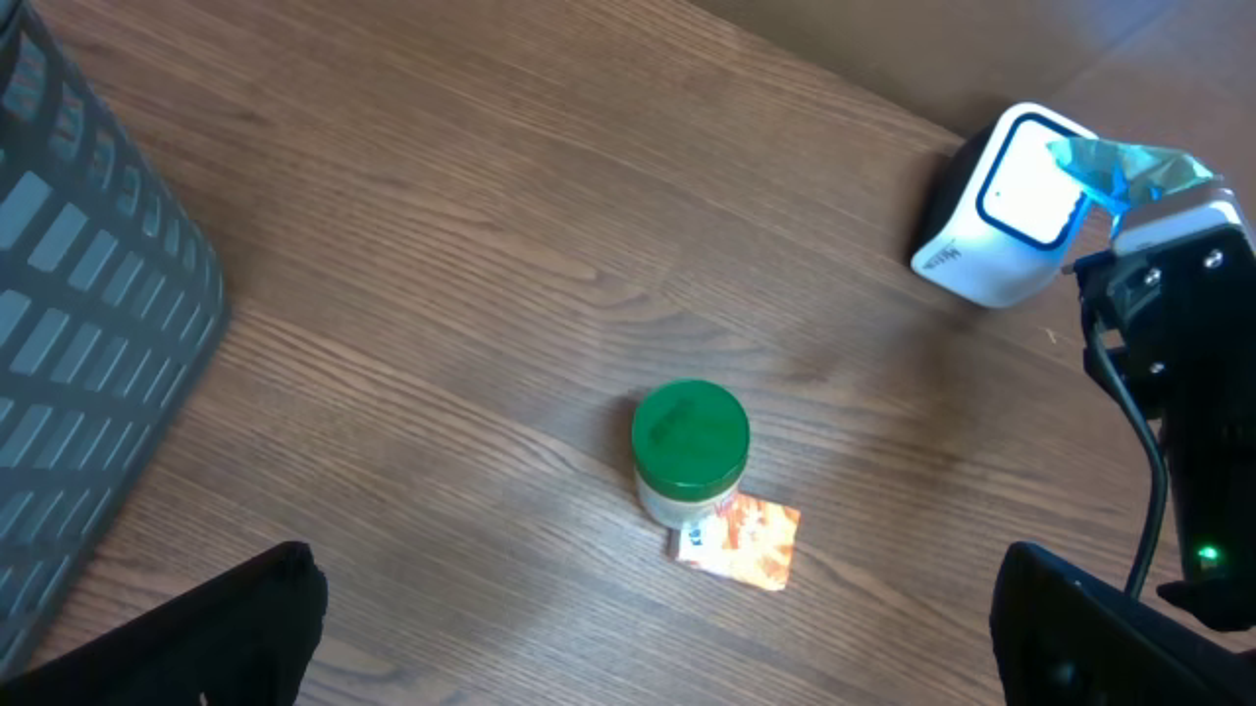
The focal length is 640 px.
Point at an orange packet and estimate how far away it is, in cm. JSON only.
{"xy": [734, 546], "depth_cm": 40.4}
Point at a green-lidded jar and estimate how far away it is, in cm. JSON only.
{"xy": [691, 422], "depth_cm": 35.5}
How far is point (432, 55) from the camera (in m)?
0.478
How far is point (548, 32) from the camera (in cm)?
50.0
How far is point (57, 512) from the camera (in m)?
0.299
